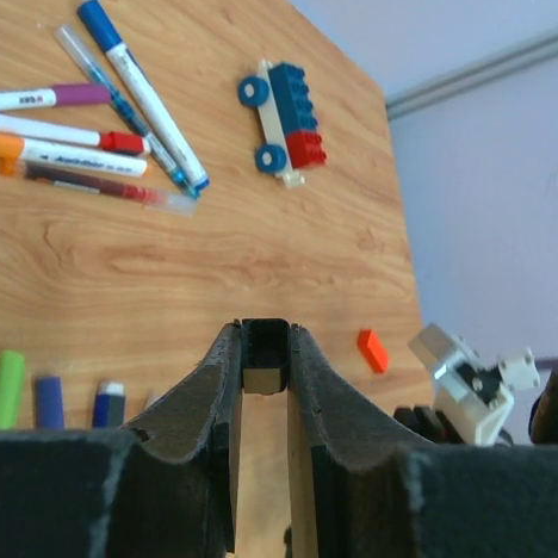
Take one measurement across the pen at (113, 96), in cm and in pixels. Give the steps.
Physical size ≈ 13.7 cm
Edges: (59, 28), (193, 197)
Size in the image = sqrt((193 - 59)^2 + (197 - 28)^2) = 216 px
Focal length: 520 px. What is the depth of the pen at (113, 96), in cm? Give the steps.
Depth = focal length * physical size / size in the image = 520 * 13.7 / 216 = 33.0 cm
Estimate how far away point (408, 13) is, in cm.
65.9
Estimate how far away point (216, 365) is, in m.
0.110
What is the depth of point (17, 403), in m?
0.246
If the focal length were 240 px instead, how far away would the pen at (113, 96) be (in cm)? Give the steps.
Depth = focal length * physical size / size in the image = 240 * 13.7 / 216 = 15.2 cm
